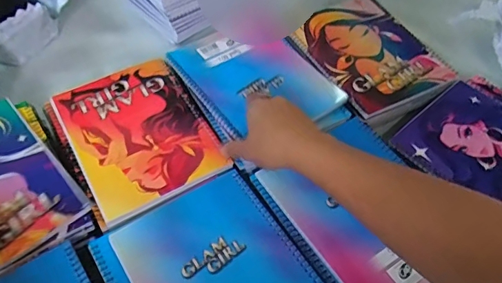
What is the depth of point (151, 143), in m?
0.50
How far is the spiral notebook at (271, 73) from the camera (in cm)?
55.5
